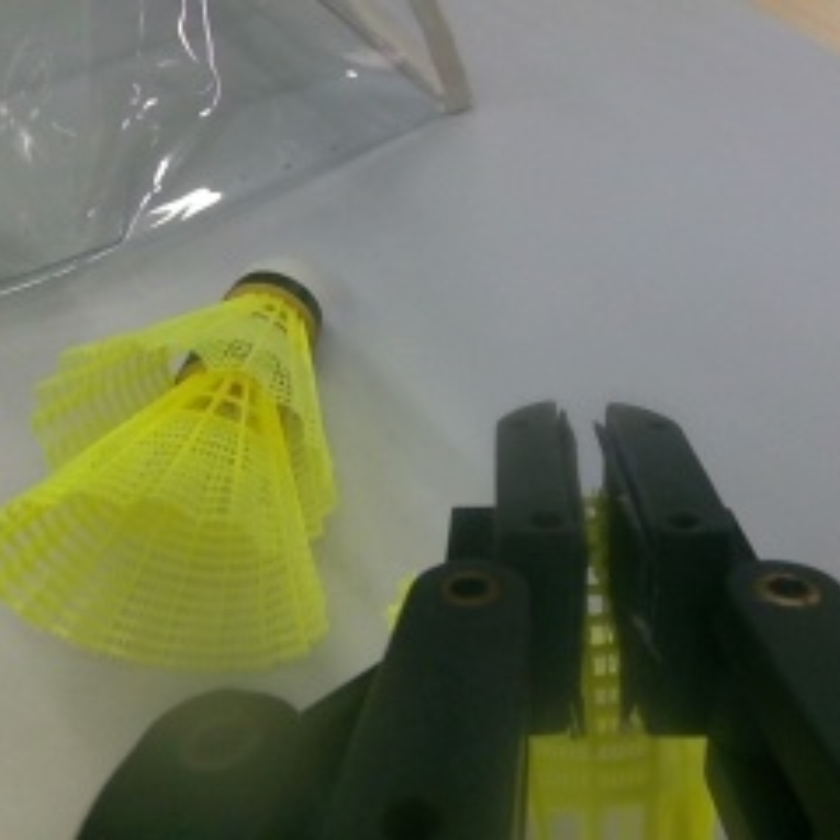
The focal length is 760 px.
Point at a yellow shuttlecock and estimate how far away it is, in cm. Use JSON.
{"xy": [145, 558], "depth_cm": 17.3}
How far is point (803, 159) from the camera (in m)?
0.28
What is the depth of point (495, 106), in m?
0.29
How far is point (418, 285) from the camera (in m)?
0.24
